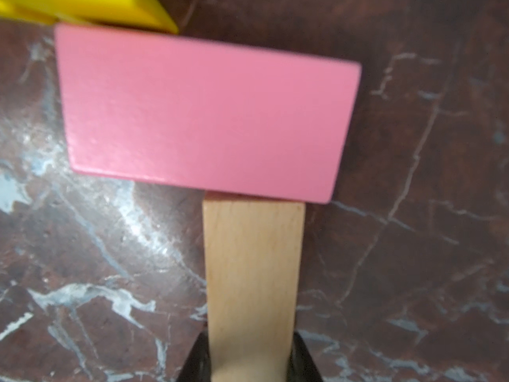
Input: How much does the pink block at 183,111 measure along its longest side?
Output: 6.0 centimeters.
